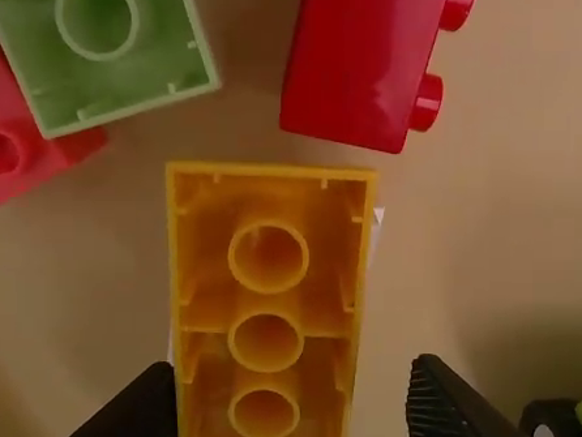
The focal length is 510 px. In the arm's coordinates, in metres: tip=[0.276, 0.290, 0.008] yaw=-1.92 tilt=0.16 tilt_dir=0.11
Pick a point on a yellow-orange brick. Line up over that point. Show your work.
Yellow-orange brick: pixel (266, 341)
Going straight down, the gripper lands at: (295, 386)
Error right in the picture ≈ -0.005 m
Error up in the picture ≈ 0.009 m
Picture right, in the arm's axes = (cos(yaw), sin(yaw)) = (cos(-1.92), sin(-1.92)) = (-0.342, -0.940)
Picture up, in the arm's axes = (-sin(yaw), cos(yaw)) = (0.940, -0.342)
Move = error right × picture right + error up × picture up = -0.005 × (-0.342, -0.940) + 0.009 × (0.940, -0.342) = (0.010, 0.002) m
Goal = tip + move = (0.276, 0.290) + (0.010, 0.002) = (0.286, 0.292) m
Length of the move = √(0.010² + 0.002²) = 0.010 m
Lined up before the move (within 0.02 m)? 0.010 < 0.02, so yes
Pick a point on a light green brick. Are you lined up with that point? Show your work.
Light green brick: pixel (158, 46)
Going straight down, the gripper lands at: (295, 386)
Error right in the picture ≈ -0.023 m
Error up in the picture ≈ 0.061 m
Picture right, in the arm's axes = (cos(yaw), sin(yaw)) = (cos(-1.92), sin(-1.92)) = (-0.342, -0.940)
Picture up, in the arm's axes = (-sin(yaw), cos(yaw)) = (0.940, -0.342)
Move = error right × picture right + error up × picture up = -0.023 × (-0.342, -0.940) + 0.061 × (0.940, -0.342) = (0.065, 0.001) m
Goal = tip + move = (0.276, 0.290) + (0.065, 0.001) = (0.341, 0.291) m
Length of the move = √(0.065² + 0.001²) = 0.065 m
Lined up (within 0.02 m)? 0.065 ≥ 0.02, so no
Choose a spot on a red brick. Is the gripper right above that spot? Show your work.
Red brick: pixel (367, 8)
Going straight down, the gripper lands at: (295, 386)
Error right in the picture ≈ 0.011 m
Error up in the picture ≈ 0.066 m
Picture right, in the arm's axes = (cos(yaw), sin(yaw)) = (cos(-1.92), sin(-1.92)) = (-0.342, -0.940)
Picture up, in the arm's axes = (-sin(yaw), cos(yaw)) = (0.940, -0.342)
Move = error right × picture right + error up × picture up = 0.011 × (-0.342, -0.940) + 0.066 × (0.940, -0.342) = (0.058, -0.033) m
Goal = tip + move = (0.276, 0.290) + (0.058, -0.033) = (0.334, 0.257) m
Length of the move = √(0.058² + (-0.033)²) = 0.067 m
Lined up (within 0.02 m)? 0.067 ≥ 0.02, so no
